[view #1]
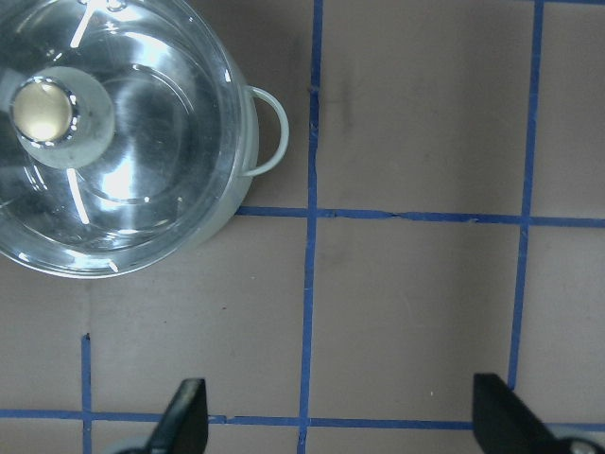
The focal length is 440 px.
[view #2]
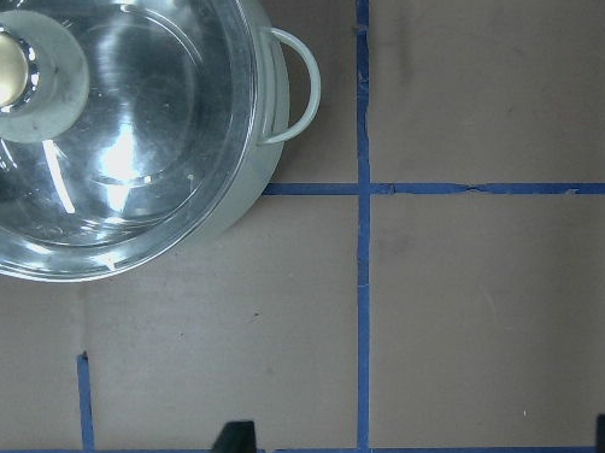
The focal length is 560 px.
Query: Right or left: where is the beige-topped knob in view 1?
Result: Left
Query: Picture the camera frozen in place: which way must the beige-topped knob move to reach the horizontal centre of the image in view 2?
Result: Right
